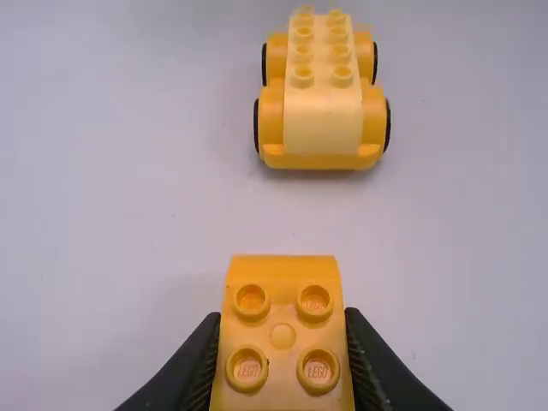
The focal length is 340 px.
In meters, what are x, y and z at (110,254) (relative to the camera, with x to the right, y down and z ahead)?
(-0.073, 0.020, 0.142)

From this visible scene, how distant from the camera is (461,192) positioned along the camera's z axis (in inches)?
5.99

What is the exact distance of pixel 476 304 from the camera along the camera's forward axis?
4.87 inches

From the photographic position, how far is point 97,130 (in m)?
0.186

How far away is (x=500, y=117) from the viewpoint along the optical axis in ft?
0.583

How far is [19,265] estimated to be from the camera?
14.1 centimetres

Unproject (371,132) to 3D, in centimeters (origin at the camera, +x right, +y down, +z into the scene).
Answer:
(3.7, -3.2, 13.9)

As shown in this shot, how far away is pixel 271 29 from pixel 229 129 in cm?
10.2

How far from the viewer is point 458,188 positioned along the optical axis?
0.153 metres

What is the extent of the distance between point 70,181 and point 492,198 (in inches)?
7.95

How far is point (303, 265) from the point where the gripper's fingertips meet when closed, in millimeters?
19

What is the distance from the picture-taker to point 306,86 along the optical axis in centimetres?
13.9

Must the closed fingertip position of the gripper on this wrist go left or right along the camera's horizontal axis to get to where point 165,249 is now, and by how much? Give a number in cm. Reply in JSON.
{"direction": "left", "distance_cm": 5.0}

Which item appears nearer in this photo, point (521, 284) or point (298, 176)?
point (521, 284)

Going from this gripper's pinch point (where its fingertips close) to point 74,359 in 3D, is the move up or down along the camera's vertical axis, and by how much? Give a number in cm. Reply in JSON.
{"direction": "down", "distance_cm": 2.0}

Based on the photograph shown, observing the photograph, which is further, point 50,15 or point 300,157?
point 50,15

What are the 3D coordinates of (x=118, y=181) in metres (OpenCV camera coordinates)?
(-0.081, -0.014, 0.165)

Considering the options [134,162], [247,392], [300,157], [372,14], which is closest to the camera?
[247,392]

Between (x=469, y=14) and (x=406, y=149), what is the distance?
146 mm

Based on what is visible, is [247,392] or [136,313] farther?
[136,313]

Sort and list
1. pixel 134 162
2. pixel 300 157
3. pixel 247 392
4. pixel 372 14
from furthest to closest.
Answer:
pixel 372 14
pixel 134 162
pixel 300 157
pixel 247 392

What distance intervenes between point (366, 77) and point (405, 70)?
0.059 meters

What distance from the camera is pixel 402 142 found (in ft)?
0.560

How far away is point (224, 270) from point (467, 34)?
222mm

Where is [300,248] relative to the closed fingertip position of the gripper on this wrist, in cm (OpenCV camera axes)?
(0.8, -1.8, 4.5)

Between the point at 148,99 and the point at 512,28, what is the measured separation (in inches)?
9.58

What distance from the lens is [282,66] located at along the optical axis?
159mm
